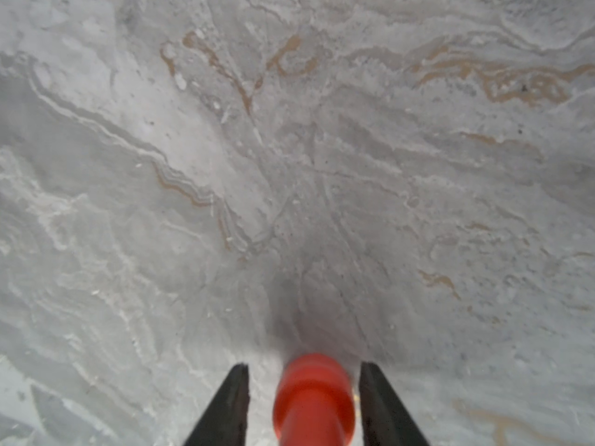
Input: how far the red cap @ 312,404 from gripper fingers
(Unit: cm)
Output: 0.9 centimeters
